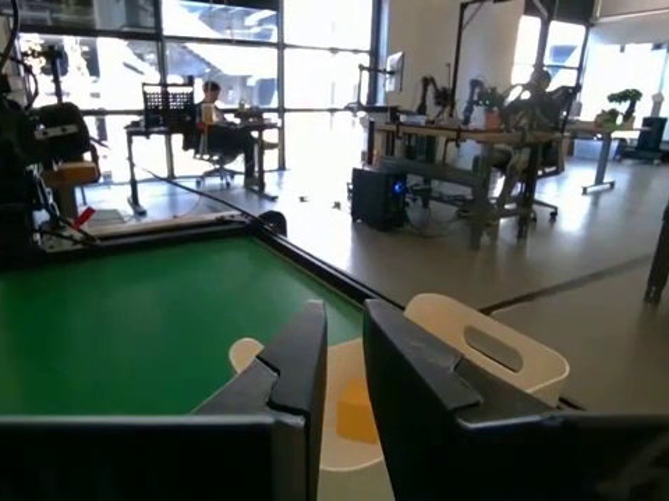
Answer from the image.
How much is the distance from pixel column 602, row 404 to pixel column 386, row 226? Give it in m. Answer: Around 2.4 meters.
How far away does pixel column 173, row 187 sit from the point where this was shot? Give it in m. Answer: Around 4.4 meters.
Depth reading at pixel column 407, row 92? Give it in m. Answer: Around 4.4 meters.
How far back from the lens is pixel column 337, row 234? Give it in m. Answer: Around 3.7 meters.
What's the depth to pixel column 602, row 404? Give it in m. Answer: Around 1.8 meters.
